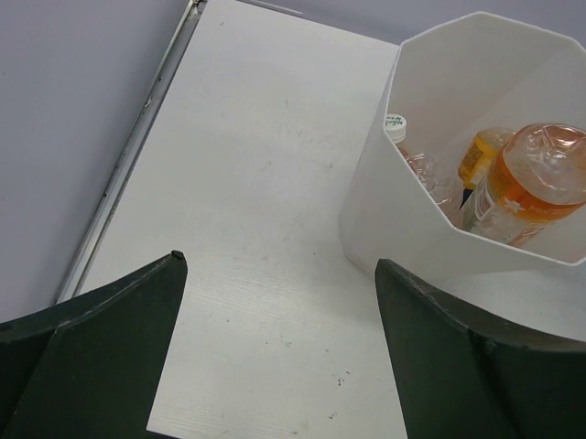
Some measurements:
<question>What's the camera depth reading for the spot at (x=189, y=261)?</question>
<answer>49.8 cm</answer>
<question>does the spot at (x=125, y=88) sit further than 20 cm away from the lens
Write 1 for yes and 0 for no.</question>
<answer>1</answer>
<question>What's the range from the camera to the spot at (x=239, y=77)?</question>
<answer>60.4 cm</answer>
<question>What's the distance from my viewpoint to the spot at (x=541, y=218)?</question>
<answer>24.3 cm</answer>
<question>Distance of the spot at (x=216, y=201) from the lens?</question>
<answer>52.9 cm</answer>
